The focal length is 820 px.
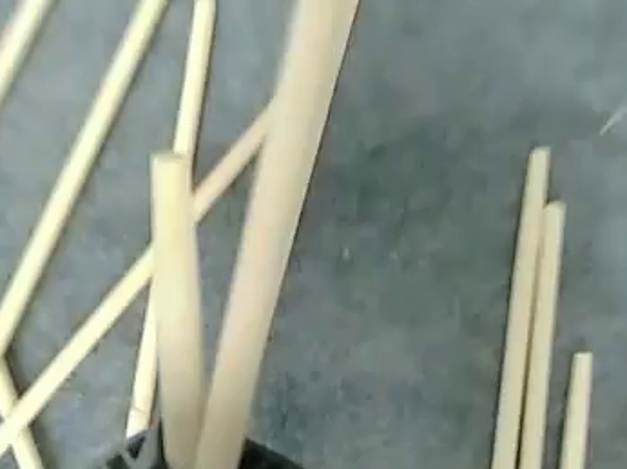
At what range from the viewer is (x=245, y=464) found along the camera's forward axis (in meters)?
0.122

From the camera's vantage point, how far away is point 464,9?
0.232 meters

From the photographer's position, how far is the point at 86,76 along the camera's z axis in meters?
0.222

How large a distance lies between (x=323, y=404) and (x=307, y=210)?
53 mm

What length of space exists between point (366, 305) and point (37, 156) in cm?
9.8

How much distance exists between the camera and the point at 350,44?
22.9 centimetres

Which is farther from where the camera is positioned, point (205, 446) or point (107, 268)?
point (107, 268)

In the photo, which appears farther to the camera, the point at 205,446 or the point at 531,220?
the point at 531,220

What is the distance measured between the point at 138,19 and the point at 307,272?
0.082m

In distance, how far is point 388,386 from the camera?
22.2 cm

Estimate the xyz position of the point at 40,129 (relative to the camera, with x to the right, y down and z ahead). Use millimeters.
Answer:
(-74, -29, 220)

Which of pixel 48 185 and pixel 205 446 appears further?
pixel 48 185

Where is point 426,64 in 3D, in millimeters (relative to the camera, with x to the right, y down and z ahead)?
(30, -46, 230)

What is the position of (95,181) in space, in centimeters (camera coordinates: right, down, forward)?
(-5.9, -1.4, 22.0)

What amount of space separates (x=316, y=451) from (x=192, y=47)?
0.375ft

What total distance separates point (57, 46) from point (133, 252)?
5.9 cm

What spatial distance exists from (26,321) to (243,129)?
79 millimetres

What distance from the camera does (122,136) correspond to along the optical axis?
222 mm

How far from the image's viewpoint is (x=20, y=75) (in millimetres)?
221

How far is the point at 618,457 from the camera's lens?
22.6 cm

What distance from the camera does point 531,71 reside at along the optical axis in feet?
0.763
